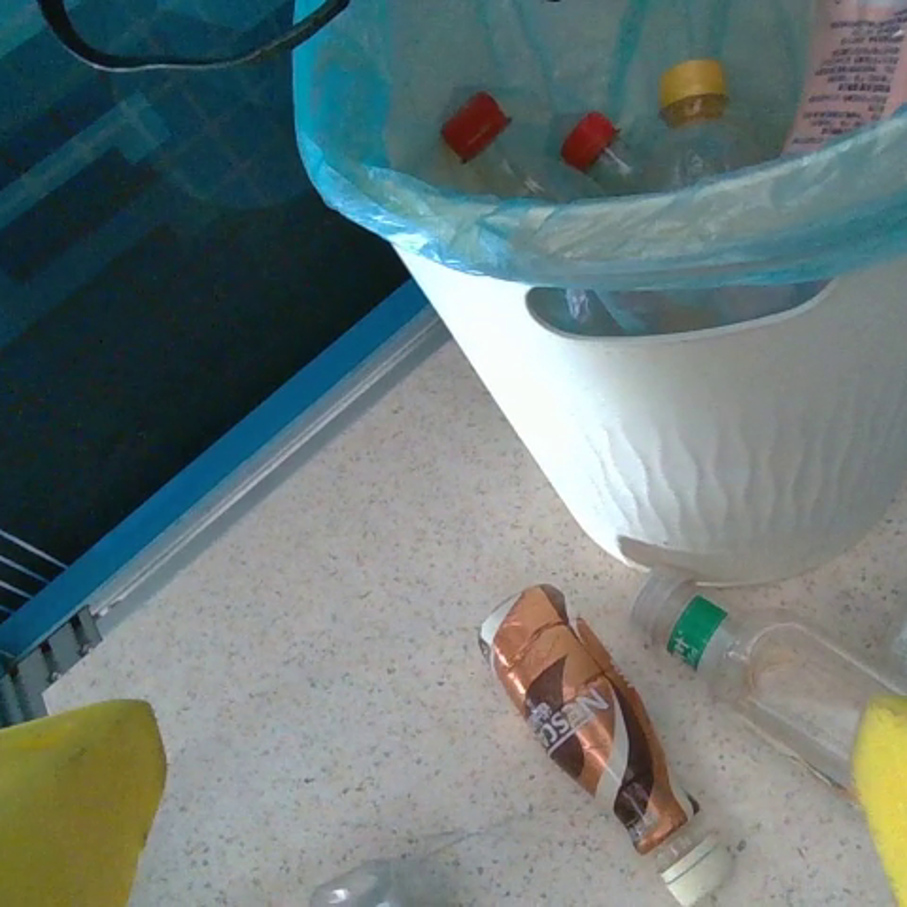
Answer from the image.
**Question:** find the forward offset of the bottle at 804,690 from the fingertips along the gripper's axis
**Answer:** 19.1 centimetres along the approach axis.

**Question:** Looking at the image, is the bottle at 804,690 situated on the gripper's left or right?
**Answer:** The bottle at 804,690? right.

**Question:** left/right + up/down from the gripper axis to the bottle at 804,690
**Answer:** Go 14.1 centimetres right and 17.4 centimetres down.

